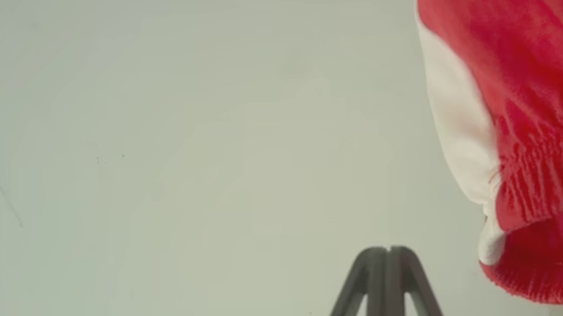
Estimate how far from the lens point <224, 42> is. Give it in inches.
around 19.8 inches

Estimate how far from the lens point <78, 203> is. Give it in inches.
around 22.3 inches

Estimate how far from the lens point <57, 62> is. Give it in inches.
around 20.8 inches

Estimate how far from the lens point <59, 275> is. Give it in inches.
around 23.3 inches

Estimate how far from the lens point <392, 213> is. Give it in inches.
around 21.0 inches

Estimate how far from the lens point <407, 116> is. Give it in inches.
around 19.8 inches

